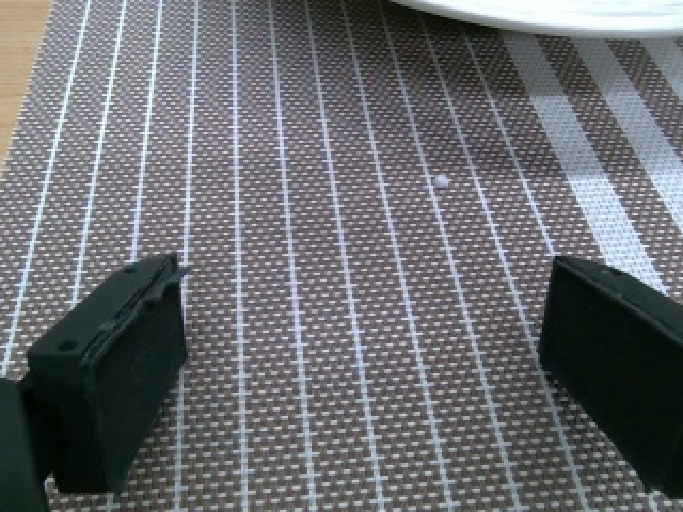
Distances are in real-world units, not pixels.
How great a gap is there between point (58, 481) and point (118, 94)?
4.43 inches

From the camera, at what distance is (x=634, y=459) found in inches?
2.79

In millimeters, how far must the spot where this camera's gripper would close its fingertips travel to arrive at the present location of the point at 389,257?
9

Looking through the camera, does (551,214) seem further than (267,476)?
Yes

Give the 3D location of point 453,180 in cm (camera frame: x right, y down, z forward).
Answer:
(3.0, -2.0, 12.5)

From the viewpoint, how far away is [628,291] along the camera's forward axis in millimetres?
74

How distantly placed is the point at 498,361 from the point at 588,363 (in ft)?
0.080

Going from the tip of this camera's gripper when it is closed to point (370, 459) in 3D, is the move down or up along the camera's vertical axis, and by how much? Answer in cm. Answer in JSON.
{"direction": "down", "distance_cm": 3.4}

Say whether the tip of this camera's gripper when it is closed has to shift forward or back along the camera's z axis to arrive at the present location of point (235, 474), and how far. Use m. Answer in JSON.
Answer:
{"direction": "back", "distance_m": 0.024}

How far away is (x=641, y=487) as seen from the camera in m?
0.091

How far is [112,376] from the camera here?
0.206 feet

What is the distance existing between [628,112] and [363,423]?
0.120m

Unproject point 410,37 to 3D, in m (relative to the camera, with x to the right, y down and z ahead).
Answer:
(0.023, -0.073, 0.154)

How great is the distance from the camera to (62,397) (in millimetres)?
59

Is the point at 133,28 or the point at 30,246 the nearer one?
the point at 30,246

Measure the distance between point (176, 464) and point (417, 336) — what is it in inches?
2.22

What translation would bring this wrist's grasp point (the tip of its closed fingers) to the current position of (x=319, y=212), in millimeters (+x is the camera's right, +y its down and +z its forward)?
(-11, -18, 6)

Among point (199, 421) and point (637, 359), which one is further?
point (199, 421)

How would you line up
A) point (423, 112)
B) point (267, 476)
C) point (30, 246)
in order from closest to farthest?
1. point (267, 476)
2. point (30, 246)
3. point (423, 112)

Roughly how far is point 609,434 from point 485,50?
12.2 centimetres

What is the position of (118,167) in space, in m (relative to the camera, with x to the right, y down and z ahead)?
(-0.061, -0.024, 0.123)

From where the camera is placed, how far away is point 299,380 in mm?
98

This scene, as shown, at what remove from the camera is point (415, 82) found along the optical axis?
0.470 ft

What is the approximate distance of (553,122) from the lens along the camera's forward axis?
5.39 inches

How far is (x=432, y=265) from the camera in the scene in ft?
0.369

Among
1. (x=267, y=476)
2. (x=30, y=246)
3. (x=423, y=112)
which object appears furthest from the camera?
(x=423, y=112)

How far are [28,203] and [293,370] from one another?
83mm
